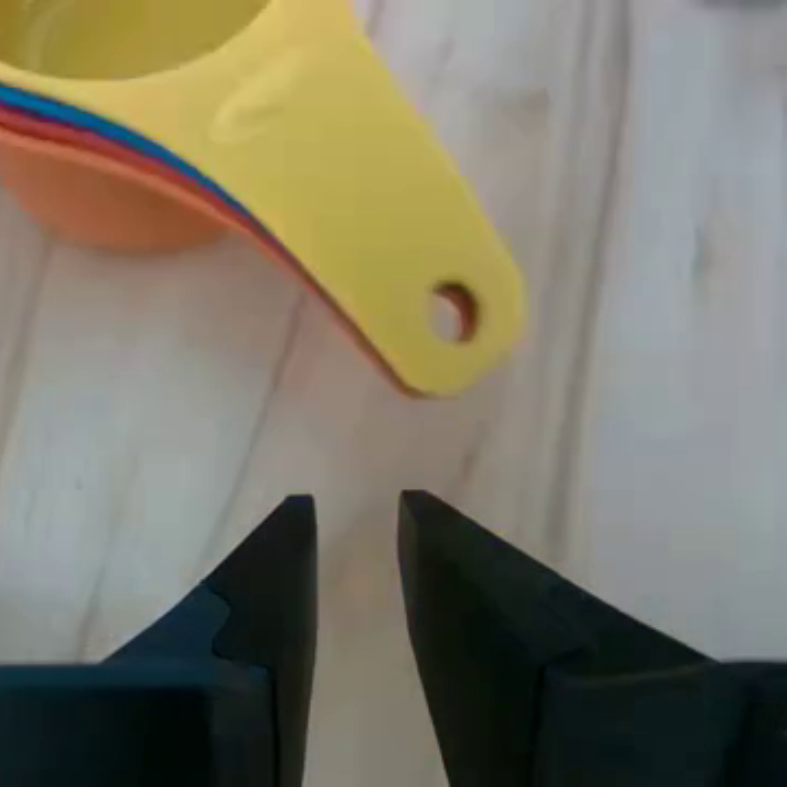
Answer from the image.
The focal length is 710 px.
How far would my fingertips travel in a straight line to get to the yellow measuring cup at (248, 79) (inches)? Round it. Close to 3 in.
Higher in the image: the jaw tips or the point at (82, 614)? The jaw tips are higher in the image.
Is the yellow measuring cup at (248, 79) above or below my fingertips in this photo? The yellow measuring cup at (248, 79) appears above the fingertips in the photo.
